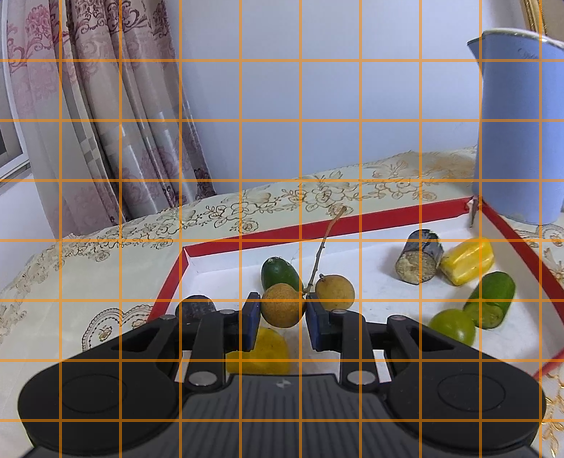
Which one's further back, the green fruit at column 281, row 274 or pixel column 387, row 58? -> pixel column 387, row 58
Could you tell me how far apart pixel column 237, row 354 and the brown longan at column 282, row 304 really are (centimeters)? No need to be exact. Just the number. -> 6
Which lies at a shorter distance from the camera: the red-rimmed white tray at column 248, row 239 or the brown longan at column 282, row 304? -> brown longan
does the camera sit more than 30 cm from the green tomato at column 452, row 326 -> no
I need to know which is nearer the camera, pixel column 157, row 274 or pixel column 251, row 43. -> pixel column 157, row 274
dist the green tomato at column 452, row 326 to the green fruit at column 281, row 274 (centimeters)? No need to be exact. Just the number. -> 13
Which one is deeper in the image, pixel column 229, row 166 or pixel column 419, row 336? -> pixel column 229, row 166
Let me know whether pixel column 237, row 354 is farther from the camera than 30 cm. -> no
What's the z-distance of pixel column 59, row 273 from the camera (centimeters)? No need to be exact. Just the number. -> 34
